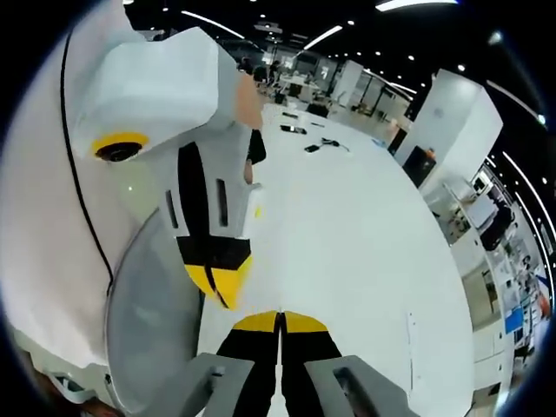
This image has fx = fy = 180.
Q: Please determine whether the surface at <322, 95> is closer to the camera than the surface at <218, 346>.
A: No
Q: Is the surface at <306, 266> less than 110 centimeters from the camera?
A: Yes
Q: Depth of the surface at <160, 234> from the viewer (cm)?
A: That's 30.0 centimeters.
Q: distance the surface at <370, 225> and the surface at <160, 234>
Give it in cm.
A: 66.3 centimeters
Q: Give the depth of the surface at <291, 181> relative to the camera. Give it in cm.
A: Its depth is about 67.5 centimeters.
